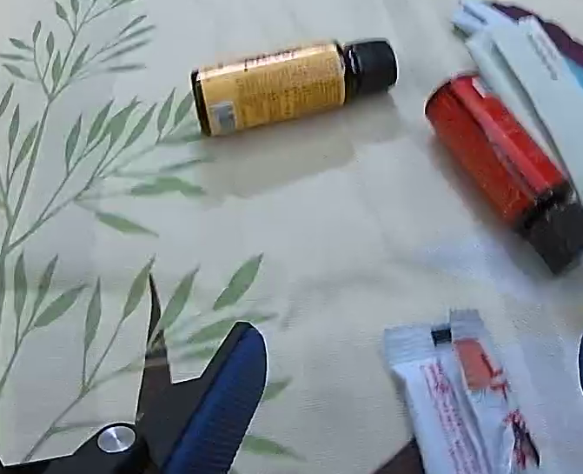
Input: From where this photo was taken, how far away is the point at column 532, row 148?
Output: 14.7 cm.
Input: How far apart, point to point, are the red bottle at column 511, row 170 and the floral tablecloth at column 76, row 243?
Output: 14.1 cm.
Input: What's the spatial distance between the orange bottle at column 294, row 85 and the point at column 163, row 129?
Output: 5.3 cm.
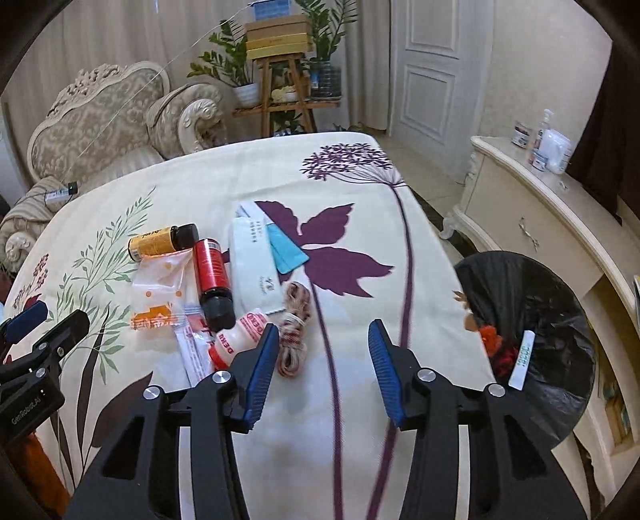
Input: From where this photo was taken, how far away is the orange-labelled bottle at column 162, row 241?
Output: 18.1 cm.
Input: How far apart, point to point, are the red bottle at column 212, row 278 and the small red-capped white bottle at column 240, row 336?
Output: 5.0 cm.
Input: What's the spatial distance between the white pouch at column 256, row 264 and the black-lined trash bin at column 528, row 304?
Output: 39.3 cm.
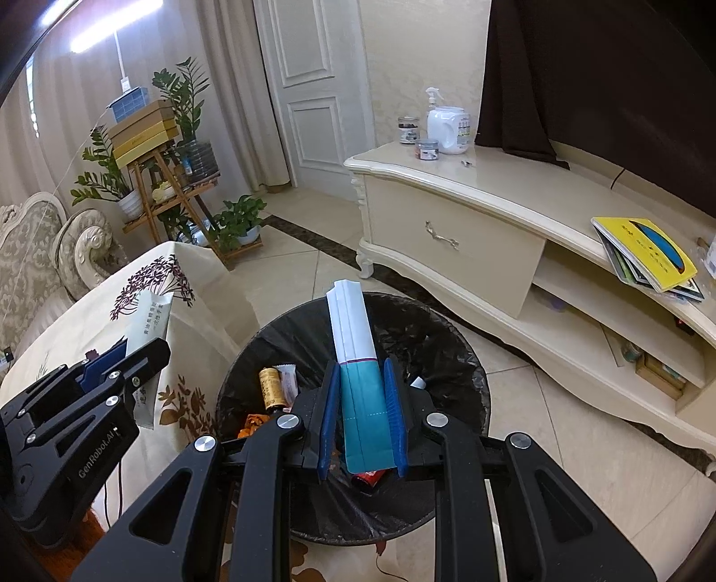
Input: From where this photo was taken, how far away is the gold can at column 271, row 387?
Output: 28.5 cm.
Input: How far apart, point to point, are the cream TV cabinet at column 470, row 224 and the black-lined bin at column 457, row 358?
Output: 50.3 cm.
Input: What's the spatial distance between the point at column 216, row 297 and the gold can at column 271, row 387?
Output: 27.0 cm.
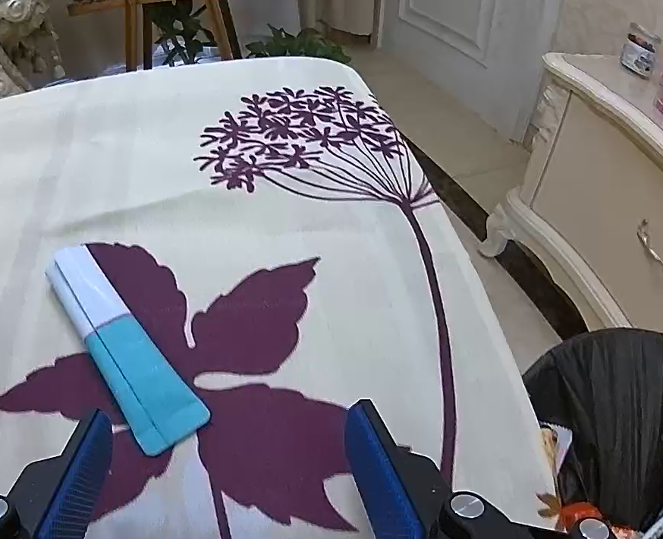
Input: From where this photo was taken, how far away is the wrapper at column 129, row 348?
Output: 14.3 cm.
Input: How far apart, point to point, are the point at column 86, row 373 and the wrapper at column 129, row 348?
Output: 1.9 cm.
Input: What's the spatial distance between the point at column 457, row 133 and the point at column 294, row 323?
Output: 152.2 cm.
